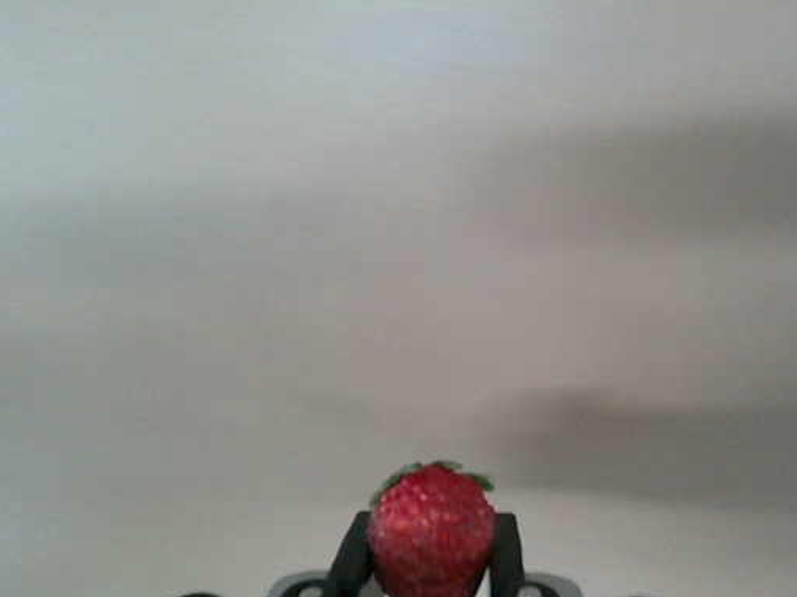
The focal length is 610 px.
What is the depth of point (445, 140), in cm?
17.6
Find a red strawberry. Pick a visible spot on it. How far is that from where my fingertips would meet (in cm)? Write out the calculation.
Where the fingertips would meet: pixel (438, 549), depth ~ 16.4 cm
Red strawberry: pixel (431, 530), depth ~ 13.6 cm
Ahead = object depth - fingertip depth = 13.6 - 16.4 = -2.8 cm
Right of the fingertips ~ 0.0 cm
Down from the fingertips ~ -1.4 cm
Distance = sqrt(ahead**2 + right**2 + down**2) = sqrt((-2.8)**2 + 0.0**2 + (-1.4)**2) = 3.1 cm
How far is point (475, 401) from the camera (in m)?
0.205
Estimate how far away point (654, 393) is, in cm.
19.0
